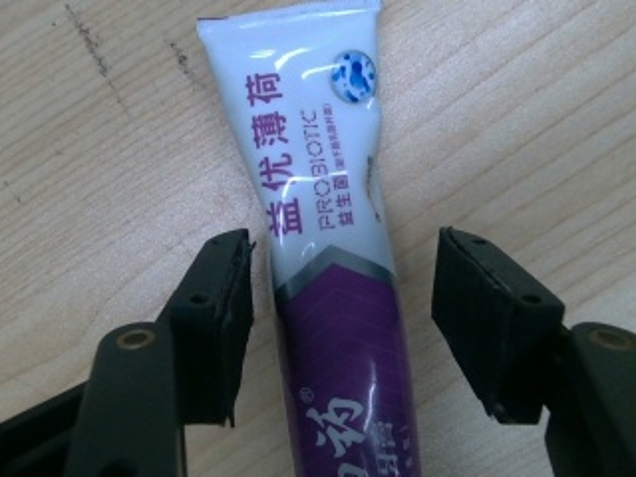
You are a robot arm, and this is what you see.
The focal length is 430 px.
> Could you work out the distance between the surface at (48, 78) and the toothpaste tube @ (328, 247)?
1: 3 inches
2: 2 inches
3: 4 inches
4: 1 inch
3: 4 inches
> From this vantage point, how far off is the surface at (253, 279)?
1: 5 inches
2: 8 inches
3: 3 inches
1: 5 inches
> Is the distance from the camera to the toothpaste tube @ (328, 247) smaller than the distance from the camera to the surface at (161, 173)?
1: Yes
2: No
1: Yes
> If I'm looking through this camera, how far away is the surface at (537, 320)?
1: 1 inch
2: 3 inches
2: 3 inches
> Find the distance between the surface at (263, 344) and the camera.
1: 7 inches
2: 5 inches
2: 5 inches
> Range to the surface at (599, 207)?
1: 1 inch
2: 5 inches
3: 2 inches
2: 5 inches
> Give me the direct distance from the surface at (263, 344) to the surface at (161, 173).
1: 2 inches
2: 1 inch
1: 2 inches
